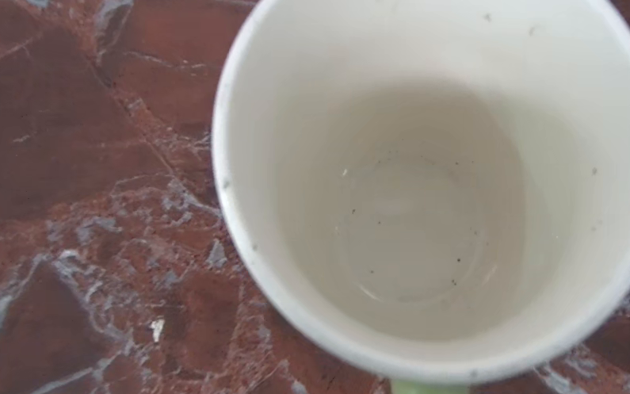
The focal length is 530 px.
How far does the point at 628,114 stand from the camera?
0.094 m

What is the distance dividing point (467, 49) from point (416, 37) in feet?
0.044

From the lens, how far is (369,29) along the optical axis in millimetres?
123

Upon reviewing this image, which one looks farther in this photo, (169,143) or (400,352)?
(169,143)

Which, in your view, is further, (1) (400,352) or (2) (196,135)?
(2) (196,135)

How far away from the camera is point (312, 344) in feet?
0.621

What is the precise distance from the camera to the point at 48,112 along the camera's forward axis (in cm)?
21.9

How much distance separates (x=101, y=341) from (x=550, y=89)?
0.163 m

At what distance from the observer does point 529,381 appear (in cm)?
17.8

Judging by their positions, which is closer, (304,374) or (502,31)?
(502,31)

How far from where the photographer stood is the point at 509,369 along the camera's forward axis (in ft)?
0.277

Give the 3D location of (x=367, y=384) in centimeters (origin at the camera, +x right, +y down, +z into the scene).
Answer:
(1.9, 5.9, 18.4)

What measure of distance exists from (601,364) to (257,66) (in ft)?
0.500

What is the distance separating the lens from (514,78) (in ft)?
0.414

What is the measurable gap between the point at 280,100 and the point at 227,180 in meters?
0.025

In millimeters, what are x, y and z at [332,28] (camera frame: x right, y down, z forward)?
(5, -35, 116)

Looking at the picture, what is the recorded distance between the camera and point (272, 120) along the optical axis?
0.111 m

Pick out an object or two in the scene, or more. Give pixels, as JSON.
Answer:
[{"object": "green mug", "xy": [438, 151]}]
